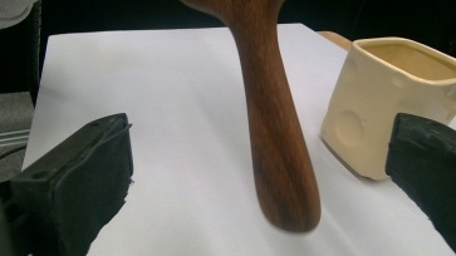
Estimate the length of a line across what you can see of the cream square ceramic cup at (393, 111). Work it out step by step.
True size ~ 13.2 cm
Opposite edges: (366, 175), (423, 45)
Apparent size = sqrt((423 - 366)**2 + (175 - 45)**2) = 142 px
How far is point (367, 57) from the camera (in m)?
0.219
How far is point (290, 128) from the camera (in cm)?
12.2
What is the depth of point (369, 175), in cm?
24.3
